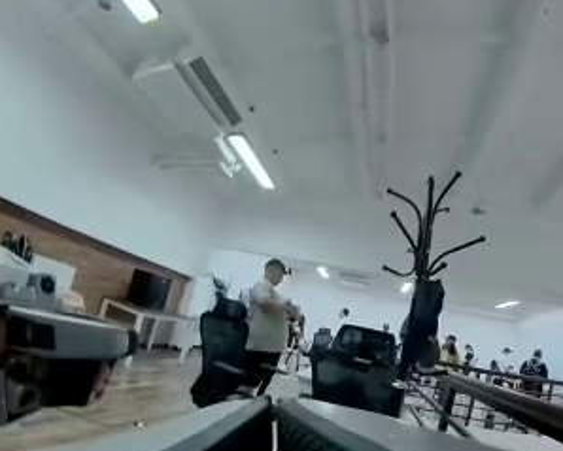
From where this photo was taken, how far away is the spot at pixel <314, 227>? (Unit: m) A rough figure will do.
5.29 meters
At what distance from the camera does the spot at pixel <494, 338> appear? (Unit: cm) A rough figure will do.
445 centimeters
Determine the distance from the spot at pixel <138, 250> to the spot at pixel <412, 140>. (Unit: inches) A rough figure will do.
172 inches
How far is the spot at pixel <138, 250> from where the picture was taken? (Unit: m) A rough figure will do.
4.14 meters
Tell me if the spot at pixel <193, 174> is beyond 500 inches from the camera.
nope
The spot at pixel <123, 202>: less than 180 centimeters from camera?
nope
